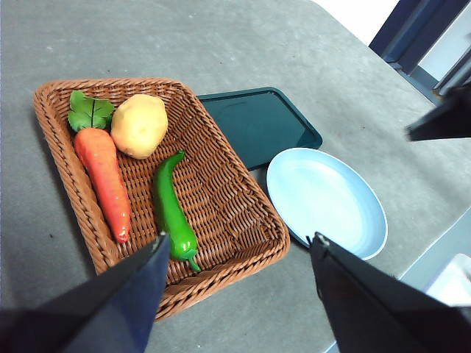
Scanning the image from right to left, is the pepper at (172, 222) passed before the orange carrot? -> yes
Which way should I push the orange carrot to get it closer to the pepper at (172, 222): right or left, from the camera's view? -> right
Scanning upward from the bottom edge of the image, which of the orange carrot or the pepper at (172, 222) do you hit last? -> the orange carrot
